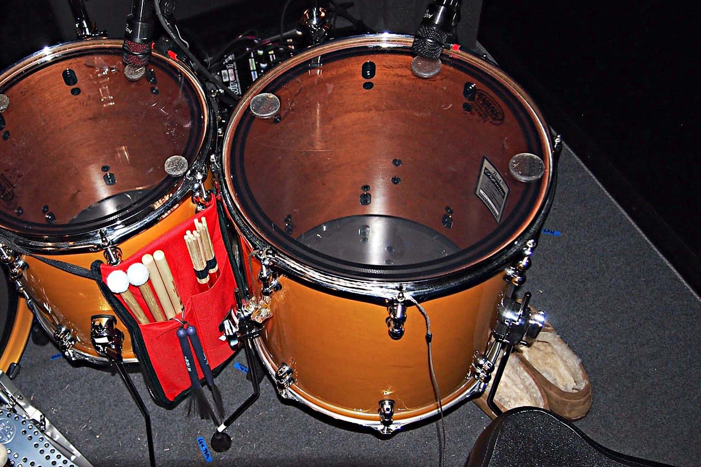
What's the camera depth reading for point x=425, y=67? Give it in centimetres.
141

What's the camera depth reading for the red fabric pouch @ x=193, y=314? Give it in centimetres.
147

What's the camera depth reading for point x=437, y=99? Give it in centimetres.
144

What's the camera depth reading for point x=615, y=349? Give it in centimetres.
167

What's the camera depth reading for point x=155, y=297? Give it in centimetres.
142

